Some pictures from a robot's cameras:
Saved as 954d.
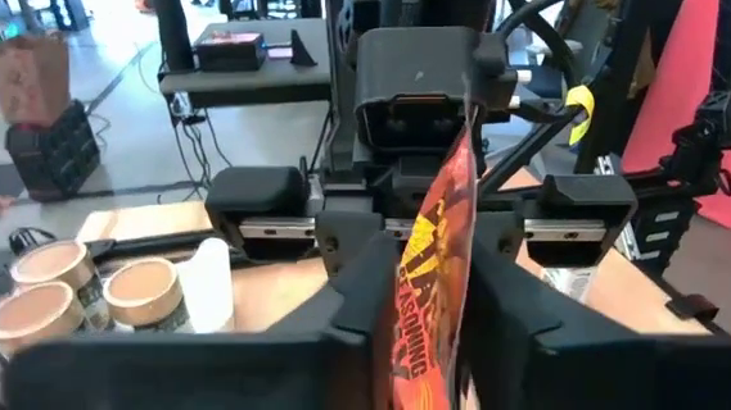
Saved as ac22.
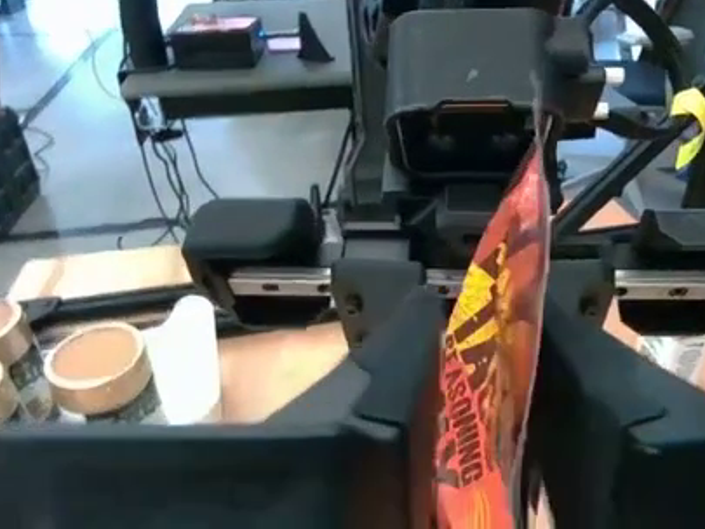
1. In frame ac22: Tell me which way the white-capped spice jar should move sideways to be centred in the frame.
right
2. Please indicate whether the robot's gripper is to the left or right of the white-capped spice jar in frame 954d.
right
